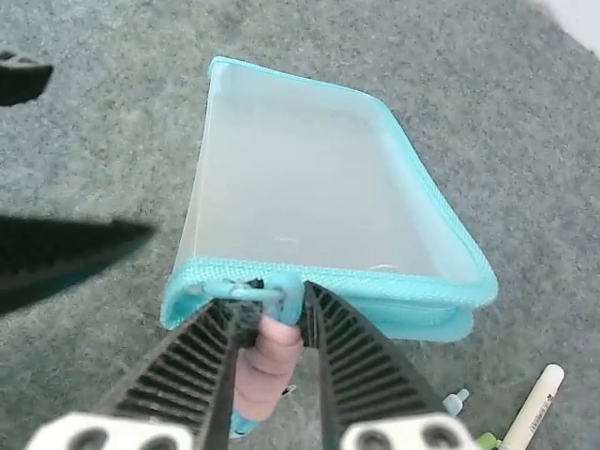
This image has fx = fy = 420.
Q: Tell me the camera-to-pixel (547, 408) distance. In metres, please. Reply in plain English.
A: Relative to the camera, pixel (547, 408) sits at a depth of 0.271 m.
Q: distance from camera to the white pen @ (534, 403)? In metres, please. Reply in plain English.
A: Seen from the camera, the white pen @ (534, 403) lies at a depth of 0.270 m.
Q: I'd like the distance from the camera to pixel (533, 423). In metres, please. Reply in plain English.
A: From where the picture was taken, pixel (533, 423) is about 0.266 m away.
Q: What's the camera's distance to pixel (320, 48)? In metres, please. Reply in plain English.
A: From the viewpoint of this photo, pixel (320, 48) is 0.342 m away.
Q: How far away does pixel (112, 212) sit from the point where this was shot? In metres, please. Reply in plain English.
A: Pixel (112, 212) sits 0.287 m from the camera.
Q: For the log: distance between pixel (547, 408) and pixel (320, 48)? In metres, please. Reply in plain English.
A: Pixel (547, 408) and pixel (320, 48) sit about 0.302 m from each other.
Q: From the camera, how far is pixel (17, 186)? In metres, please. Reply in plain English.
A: Pixel (17, 186) has a depth from the camera of 0.288 m.
